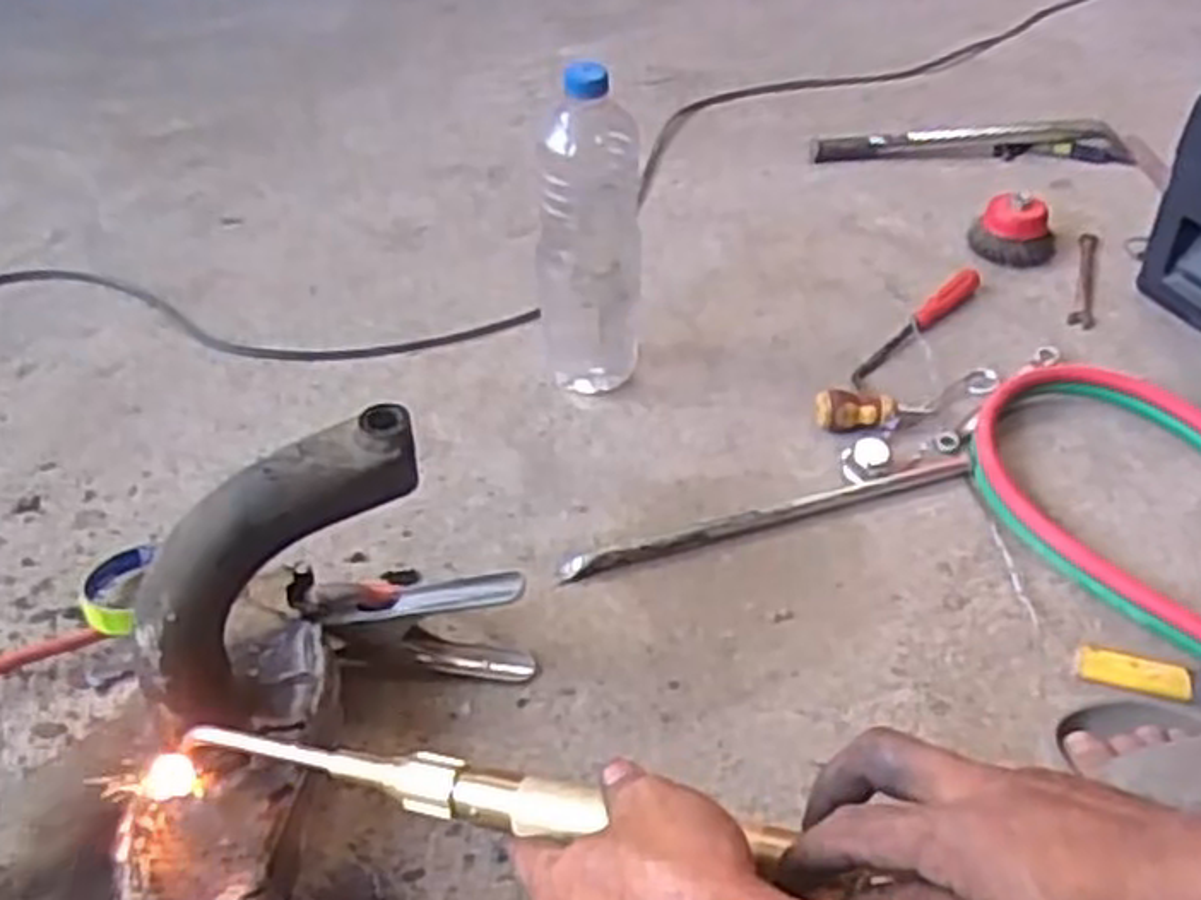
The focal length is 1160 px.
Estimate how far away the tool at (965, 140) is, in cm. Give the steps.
Edges: (812, 142), (1123, 140)
Physical span across the view: about 34.2 cm
Apparent span = sqrt((1123 - 812)^2 + (142 - 140)^2) = 311 px
Depth = focal length * physical span / apparent span = 1160 * 34.2 / 311 = 127.6 cm
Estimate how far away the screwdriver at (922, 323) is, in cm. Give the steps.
Edges: (850, 380), (979, 272)
Physical span across the view: about 14.8 cm
Apparent span = sqrt((979 - 850)^2 + (380 - 272)^2) = 168 px
Depth = focal length * physical span / apparent span = 1160 * 14.8 / 168 = 102.2 cm
